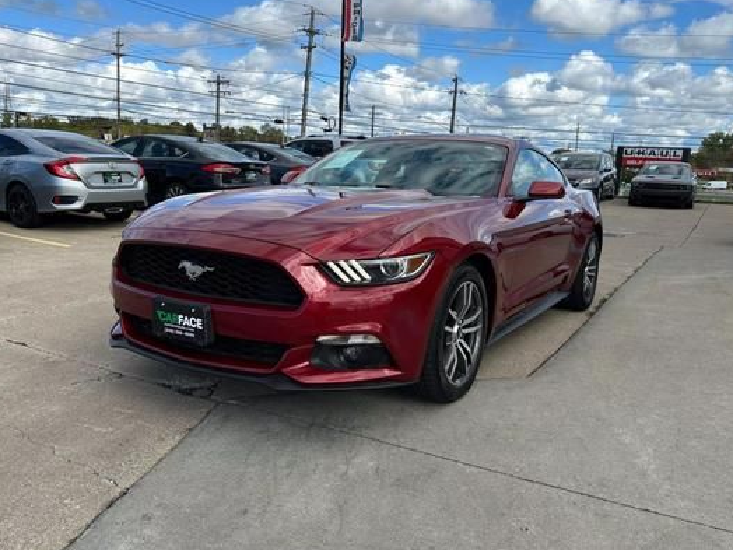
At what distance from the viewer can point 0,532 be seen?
237cm

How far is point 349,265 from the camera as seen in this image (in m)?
2.95

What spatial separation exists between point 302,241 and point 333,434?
3.13 feet

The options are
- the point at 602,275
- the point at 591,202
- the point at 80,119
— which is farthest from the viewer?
the point at 80,119

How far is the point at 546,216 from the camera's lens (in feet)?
15.6

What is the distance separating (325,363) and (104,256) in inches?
211

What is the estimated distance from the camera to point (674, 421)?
346 centimetres

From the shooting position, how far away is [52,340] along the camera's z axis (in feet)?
14.6

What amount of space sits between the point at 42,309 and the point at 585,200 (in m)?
4.69

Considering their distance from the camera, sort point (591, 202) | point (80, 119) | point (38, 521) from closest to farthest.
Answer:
point (38, 521), point (591, 202), point (80, 119)

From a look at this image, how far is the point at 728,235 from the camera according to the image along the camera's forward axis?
13.1 metres

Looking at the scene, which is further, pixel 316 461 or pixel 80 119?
pixel 80 119

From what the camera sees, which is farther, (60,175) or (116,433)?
(60,175)

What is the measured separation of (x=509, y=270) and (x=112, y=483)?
8.20ft

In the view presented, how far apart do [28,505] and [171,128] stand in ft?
256

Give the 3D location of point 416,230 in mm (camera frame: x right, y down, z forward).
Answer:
(238, -215, 3207)

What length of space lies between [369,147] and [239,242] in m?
2.23

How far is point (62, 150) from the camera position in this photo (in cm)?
917

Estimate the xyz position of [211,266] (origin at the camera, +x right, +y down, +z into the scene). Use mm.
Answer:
(-724, -39, 3098)

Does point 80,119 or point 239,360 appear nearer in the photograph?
point 239,360

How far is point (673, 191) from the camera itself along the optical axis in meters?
20.4

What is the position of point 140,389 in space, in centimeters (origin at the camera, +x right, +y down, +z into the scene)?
(-126, 64, 368)

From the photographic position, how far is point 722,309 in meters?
6.01
